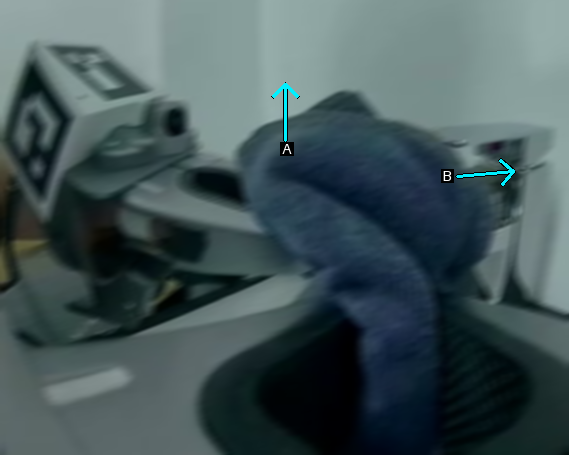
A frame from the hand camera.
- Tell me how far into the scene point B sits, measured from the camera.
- 135mm.
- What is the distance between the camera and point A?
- 503mm.
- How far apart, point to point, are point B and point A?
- 455mm.
